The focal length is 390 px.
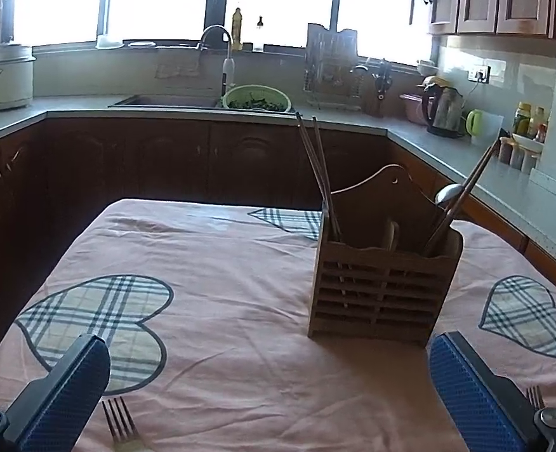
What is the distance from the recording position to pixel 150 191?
1.417 meters

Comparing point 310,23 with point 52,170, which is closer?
point 52,170

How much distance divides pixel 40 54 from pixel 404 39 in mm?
1912

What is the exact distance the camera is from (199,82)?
1.823 metres

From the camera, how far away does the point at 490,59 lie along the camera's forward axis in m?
1.423

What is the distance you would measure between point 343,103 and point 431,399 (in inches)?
69.94

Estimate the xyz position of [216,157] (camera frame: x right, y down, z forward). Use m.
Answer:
(-0.213, -0.238, 1.398)

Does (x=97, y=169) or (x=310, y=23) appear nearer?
(x=97, y=169)

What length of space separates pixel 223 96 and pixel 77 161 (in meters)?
0.726

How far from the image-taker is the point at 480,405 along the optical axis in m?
0.079

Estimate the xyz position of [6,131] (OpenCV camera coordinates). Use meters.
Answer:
(-0.823, -0.287, 1.010)

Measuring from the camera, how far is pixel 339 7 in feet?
6.027

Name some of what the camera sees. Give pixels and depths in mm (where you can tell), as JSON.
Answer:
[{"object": "pink tablecloth", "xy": [263, 398]}, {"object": "wooden utensil holder", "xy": [383, 280], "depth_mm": 373}]

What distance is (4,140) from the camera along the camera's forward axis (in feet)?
3.318

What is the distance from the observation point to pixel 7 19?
1.540m

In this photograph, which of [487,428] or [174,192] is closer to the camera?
[487,428]

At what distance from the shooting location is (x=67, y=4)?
1.741 metres

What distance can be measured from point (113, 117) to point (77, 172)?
0.252 metres
